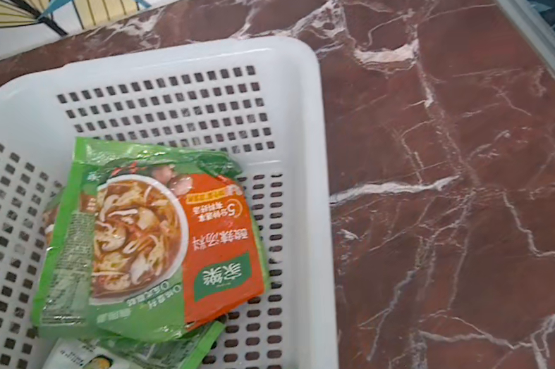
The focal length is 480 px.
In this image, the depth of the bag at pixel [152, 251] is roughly 368 mm.
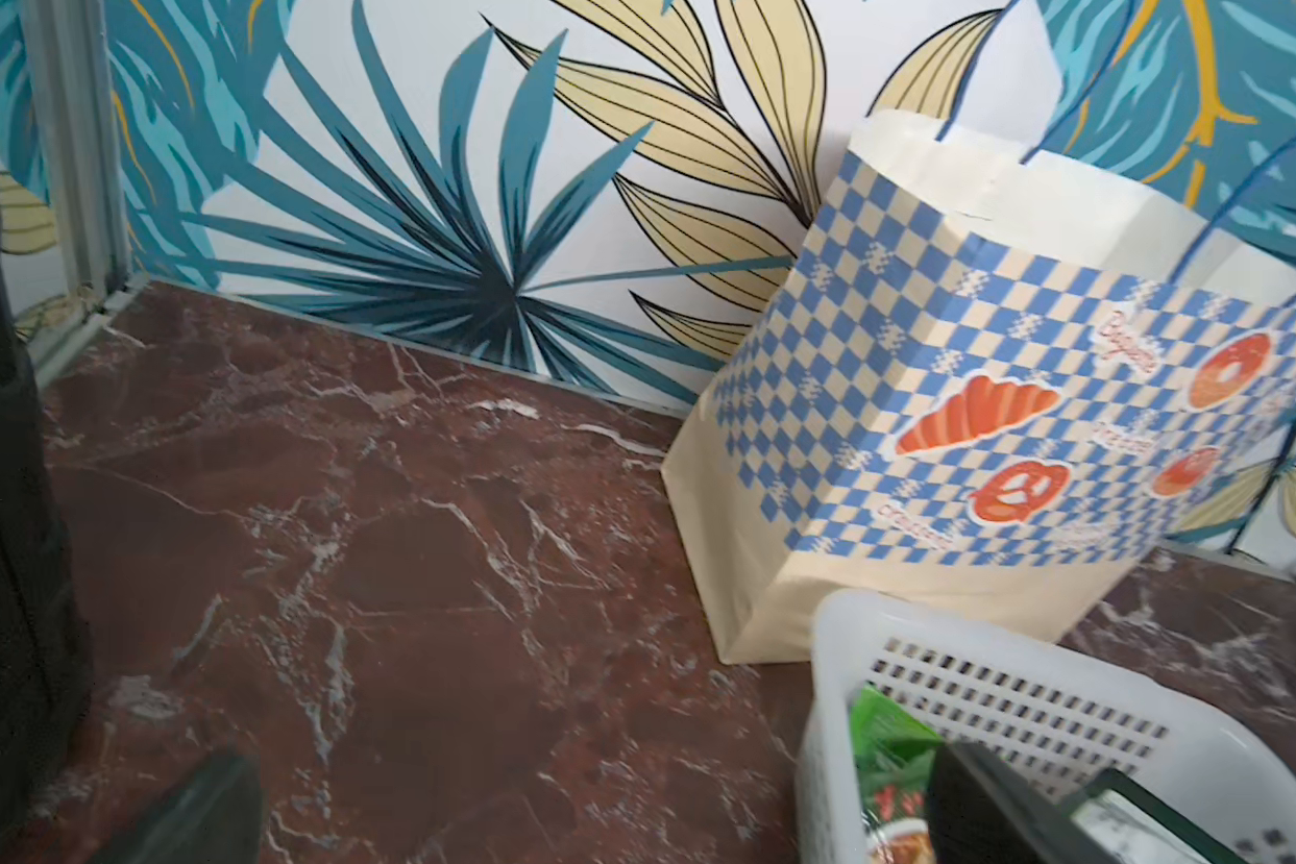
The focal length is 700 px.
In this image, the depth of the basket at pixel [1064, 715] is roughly 372 mm.
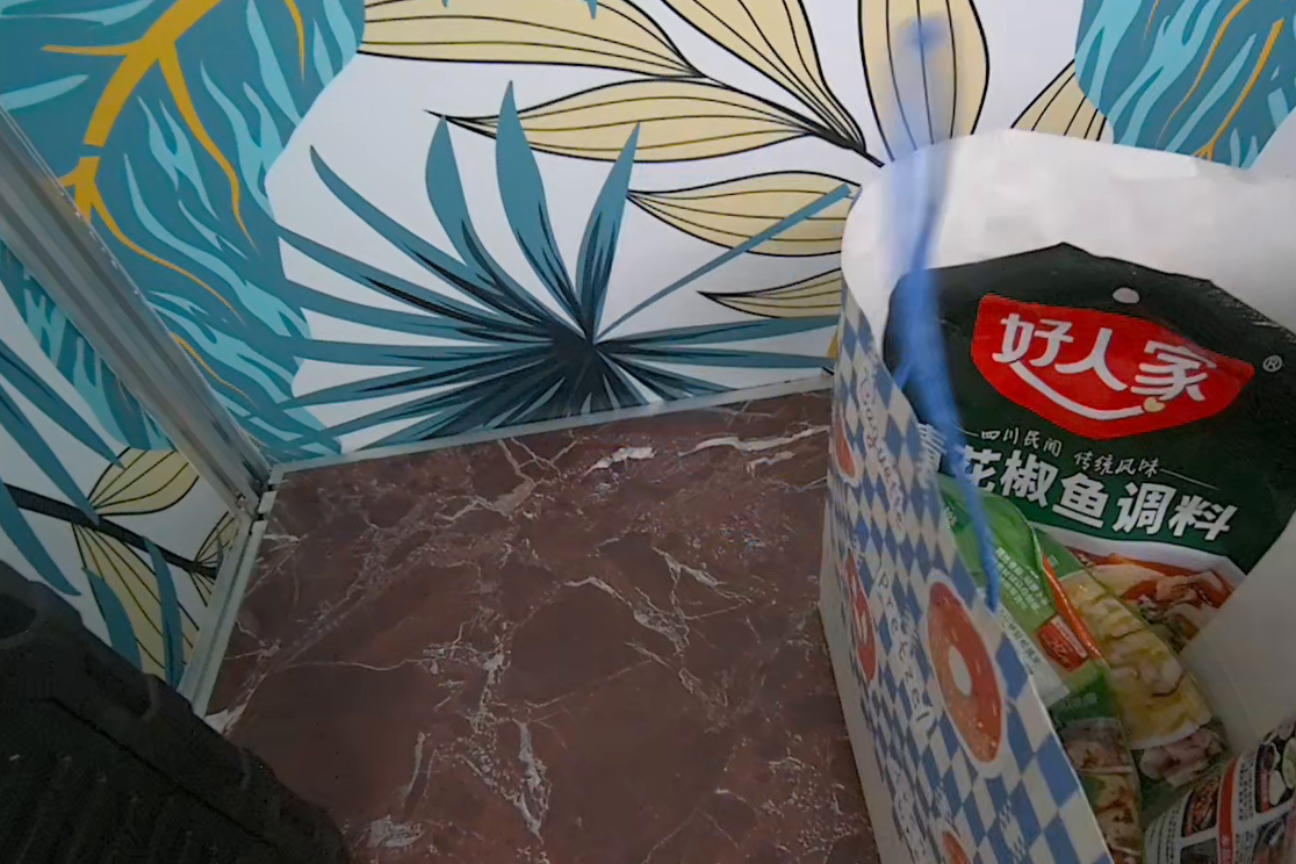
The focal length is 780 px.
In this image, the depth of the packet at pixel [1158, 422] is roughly 331 mm.
